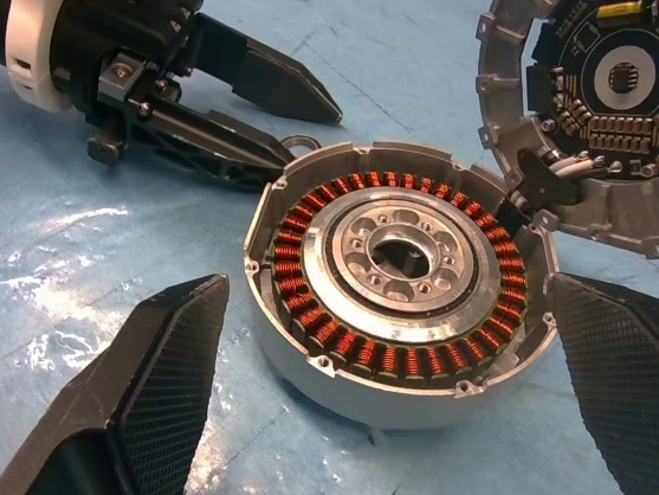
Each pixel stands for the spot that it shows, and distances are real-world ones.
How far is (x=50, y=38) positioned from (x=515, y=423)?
7.92 inches

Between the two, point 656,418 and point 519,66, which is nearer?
point 656,418

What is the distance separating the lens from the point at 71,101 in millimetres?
177

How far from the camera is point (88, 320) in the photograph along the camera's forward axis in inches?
6.11

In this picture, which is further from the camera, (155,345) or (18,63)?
(18,63)

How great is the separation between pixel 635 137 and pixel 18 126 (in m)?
0.24

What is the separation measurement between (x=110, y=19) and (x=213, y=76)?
0.206 ft

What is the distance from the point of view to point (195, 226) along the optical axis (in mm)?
182

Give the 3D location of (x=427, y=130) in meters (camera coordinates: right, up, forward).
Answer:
(0.049, 0.058, 0.232)

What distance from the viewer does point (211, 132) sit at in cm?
17.8

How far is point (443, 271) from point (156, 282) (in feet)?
0.33

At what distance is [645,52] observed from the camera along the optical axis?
0.381 feet

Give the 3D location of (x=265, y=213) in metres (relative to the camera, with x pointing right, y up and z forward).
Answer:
(-0.021, 0.011, 0.152)

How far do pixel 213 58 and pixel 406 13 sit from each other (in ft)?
0.52

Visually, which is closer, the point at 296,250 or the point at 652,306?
the point at 652,306

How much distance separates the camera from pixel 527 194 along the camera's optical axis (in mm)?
154

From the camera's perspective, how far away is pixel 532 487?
0.14 m

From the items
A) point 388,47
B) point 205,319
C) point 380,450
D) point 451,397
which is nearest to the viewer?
point 205,319

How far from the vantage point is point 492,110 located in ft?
0.52

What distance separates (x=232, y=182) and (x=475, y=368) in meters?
0.12

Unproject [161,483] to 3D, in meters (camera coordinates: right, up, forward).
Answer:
(-0.025, -0.036, 0.071)

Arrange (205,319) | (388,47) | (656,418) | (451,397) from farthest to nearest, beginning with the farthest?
(388,47) > (451,397) > (205,319) > (656,418)

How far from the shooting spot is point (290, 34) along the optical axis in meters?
0.28
